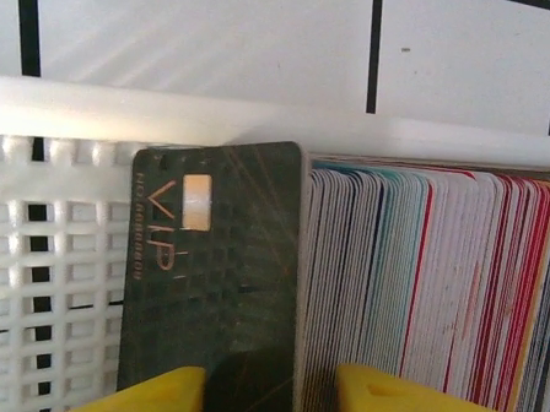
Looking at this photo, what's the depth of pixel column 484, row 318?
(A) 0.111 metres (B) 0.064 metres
(A) 0.111 metres
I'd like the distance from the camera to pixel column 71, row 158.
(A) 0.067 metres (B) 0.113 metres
(B) 0.113 metres
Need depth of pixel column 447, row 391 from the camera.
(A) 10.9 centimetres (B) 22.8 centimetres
(A) 10.9 centimetres
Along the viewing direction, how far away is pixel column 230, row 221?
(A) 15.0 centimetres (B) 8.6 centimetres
(B) 8.6 centimetres
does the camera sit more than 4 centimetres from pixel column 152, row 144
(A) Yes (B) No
(A) Yes
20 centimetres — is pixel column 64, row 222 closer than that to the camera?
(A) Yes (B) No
(A) Yes
